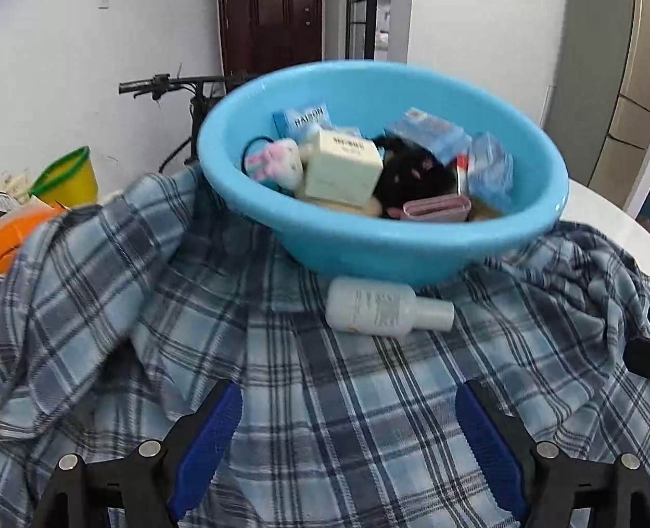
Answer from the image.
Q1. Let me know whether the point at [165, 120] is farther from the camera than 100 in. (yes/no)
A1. no

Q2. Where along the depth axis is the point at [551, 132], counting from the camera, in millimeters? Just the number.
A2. 1451

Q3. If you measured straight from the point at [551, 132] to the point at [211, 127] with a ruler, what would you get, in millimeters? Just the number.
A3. 2016

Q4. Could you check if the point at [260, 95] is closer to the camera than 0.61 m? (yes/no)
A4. yes

